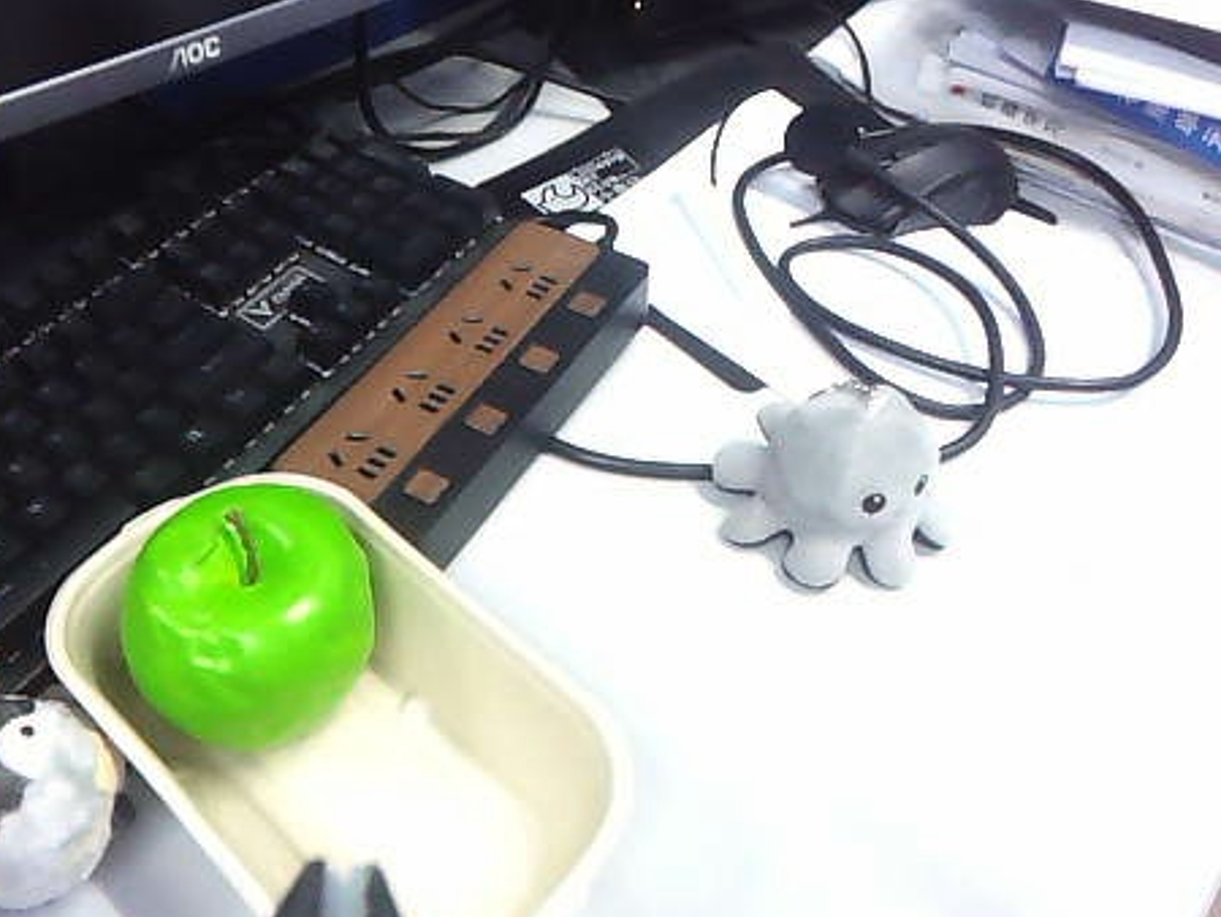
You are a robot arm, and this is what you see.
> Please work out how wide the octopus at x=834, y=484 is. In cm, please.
8.4
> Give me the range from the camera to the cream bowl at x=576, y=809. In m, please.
0.368
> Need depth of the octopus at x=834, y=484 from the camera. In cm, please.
45.6
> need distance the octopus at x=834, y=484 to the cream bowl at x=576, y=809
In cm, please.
16.3
